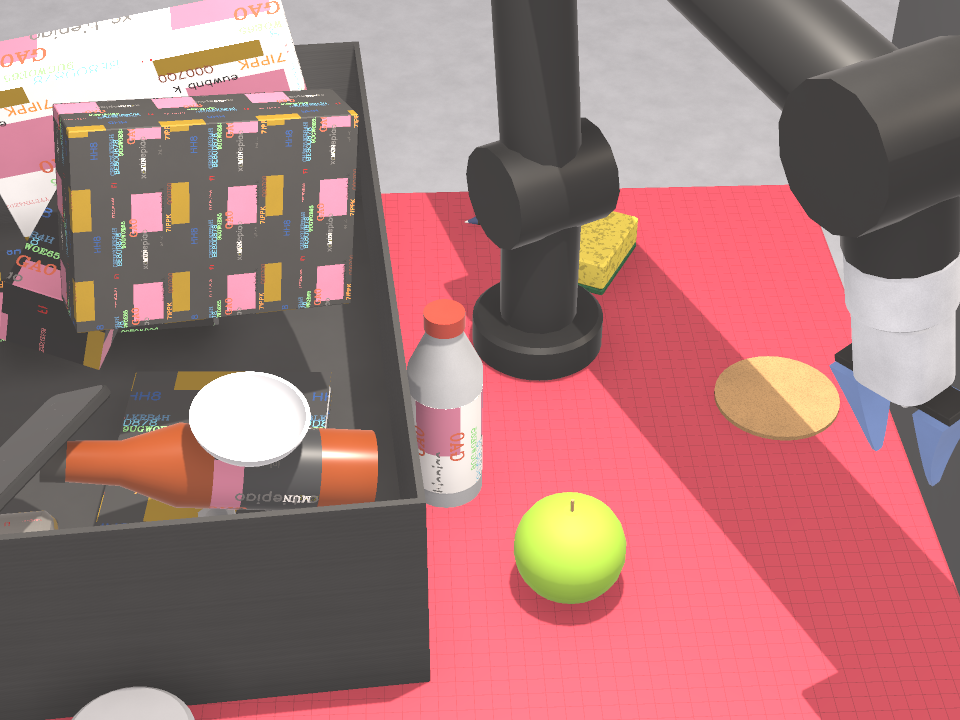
is the bowl @ x=249, y=418 more distant from the lens than the coaster @ x=776, y=398
(Y/N)
N.

Let me know the depth of pixel x=193, y=70.
120.5cm.

Seen from the camera, which is farther off, pixel x=466, y=308 or pixel x=467, y=341?
Pixel x=466, y=308.

distance from camera to the box @ x=204, y=206?
111.3cm.

Compute the depth of pixel x=602, y=207 in camera coordinates.
125.6cm.

